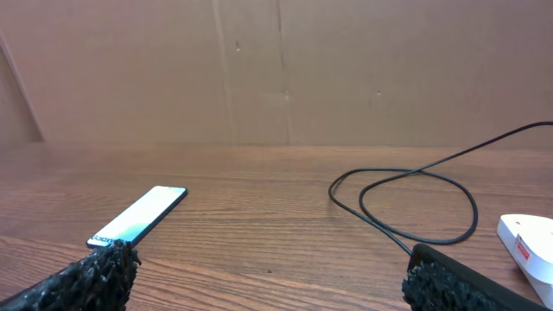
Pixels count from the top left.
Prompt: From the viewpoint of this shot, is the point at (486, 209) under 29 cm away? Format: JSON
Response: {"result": false}

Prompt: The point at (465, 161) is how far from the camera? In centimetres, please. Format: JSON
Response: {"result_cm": 50.1}

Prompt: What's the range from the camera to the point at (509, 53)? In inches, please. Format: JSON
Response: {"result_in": 18.6}

